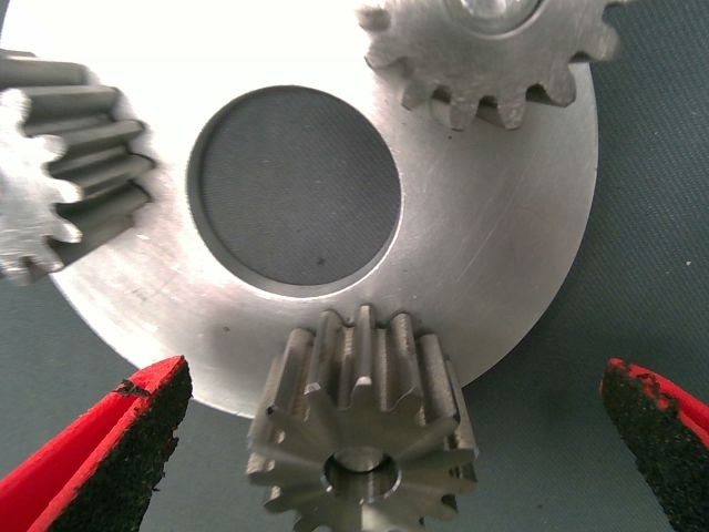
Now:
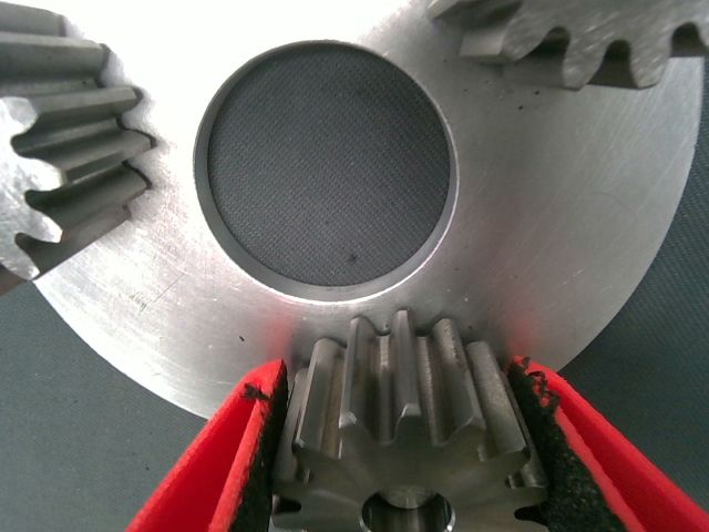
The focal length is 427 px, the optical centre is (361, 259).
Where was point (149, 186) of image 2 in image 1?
[149, 200]
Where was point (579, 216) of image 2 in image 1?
[506, 226]
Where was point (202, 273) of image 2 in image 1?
[193, 272]
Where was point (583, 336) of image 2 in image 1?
[517, 330]
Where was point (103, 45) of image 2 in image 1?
[115, 88]
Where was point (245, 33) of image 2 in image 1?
[227, 79]
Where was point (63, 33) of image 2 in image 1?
[84, 82]
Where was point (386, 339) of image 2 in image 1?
[351, 330]
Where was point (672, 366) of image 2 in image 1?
[605, 359]
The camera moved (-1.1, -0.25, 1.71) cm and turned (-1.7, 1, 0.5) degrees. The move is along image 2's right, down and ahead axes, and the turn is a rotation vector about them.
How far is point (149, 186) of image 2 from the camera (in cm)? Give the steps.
Match in image 1: (149, 200)
Lens distortion: small
Corrected for the turn = (149, 200) rotated by (1.7, -1, -0.5) degrees = (138, 188)
Disparity in x = 138 - 149 = -11 px
Pixels from centre = 138 - 361 = -223 px
Depth = (focal length · move right - pixels from centre · move ahead) / disparity = (427 · (-1.1) - (-223) · 1.71) / (-11) = (-469.7 - (-381.33)) / (-11) = -88.37 / (-11) = 8.0 cm
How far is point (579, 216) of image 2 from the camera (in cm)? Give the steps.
Match in image 1: (506, 226)
Lens distortion: small
Corrected for the turn = (506, 226) rotated by (1.7, -1, -0.5) degrees = (498, 212)
Disparity in x = 498 - 579 = -81 px
Pixels from centre = 498 - 361 = 137 px
Depth = (focal length · move right - pixels from centre · move ahead) / disparity = (427 · (-1.1) - 137 · 1.71) / (-81) = (-469.7 - 234.27) / (-81) = -703.97 / (-81) = 8.7 cm
